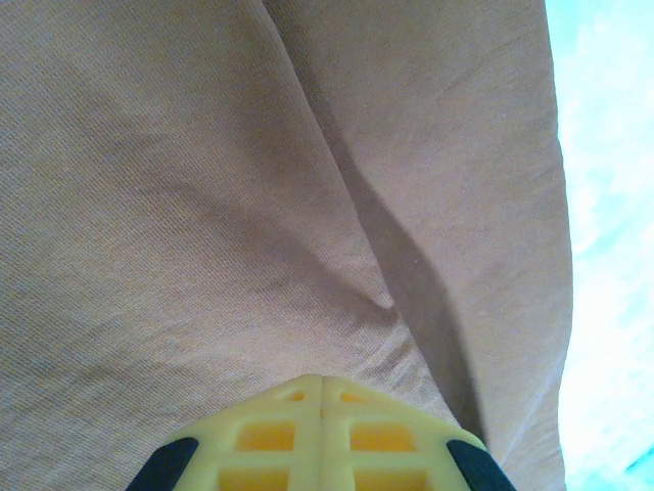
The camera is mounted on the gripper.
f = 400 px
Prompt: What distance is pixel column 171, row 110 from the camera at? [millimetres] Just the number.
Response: 90

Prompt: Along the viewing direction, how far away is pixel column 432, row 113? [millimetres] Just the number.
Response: 132

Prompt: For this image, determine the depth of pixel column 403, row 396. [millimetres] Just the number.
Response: 143

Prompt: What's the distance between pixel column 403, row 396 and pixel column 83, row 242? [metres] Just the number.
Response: 0.112

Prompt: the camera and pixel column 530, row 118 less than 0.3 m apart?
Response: yes

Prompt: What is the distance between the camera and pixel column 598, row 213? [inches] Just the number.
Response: 8.0

